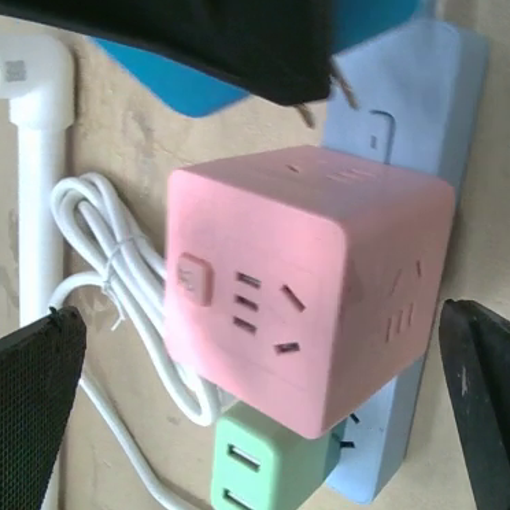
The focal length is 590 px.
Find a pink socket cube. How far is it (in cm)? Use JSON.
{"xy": [307, 228], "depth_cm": 13.4}
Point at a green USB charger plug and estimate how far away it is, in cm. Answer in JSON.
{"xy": [274, 465], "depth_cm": 17.7}
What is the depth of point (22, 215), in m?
0.345
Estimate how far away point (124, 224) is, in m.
0.297
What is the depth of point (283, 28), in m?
0.115
